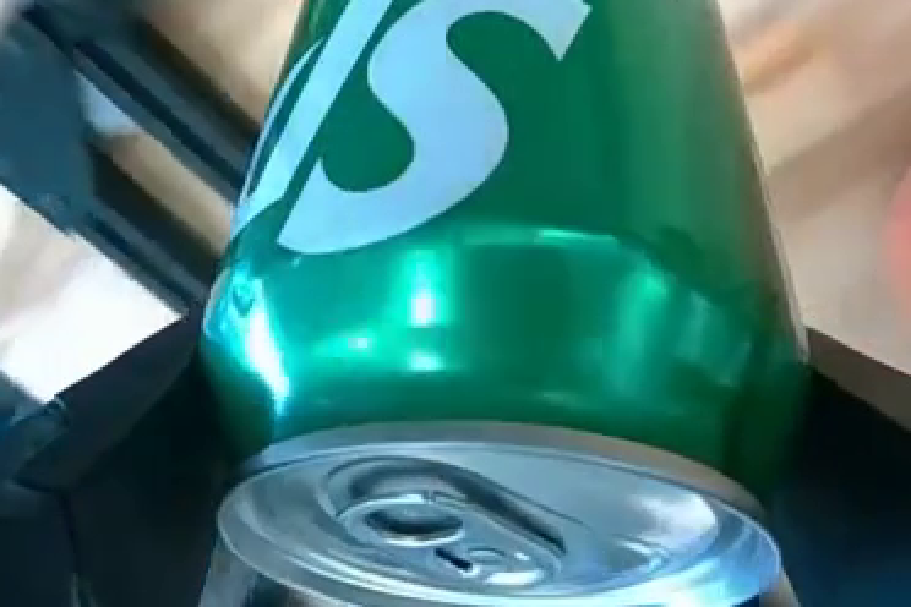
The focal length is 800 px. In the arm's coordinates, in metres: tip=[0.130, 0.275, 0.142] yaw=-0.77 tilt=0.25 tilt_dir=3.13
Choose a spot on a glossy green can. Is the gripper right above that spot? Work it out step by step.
Glossy green can: at (508, 140)
Going straight down, the gripper lands at: (486, 336)
Offset right in the image: about 0.003 m
Offset up in the image: about 0.039 m
Image right, in the arm's axes = (cos(yaw), sin(yaw)) = (cos(-0.77), sin(-0.77)) = (0.718, -0.696)
Image up, in the arm's axes = (-sin(yaw), cos(yaw)) = (0.696, 0.718)
Move = offset right * image right + offset up * image up = 0.003 * (0.718, -0.696) + 0.039 * (0.696, 0.718) = (0.029, 0.026) m
Goal = tip + move = (0.130, 0.275) + (0.029, 0.026) = (0.159, 0.301) m
Length of the move = sqrt(0.029^2 + 0.026^2) = 0.039 m
Lined up (within 0.02 m)? 0.039 >= 0.02, so no
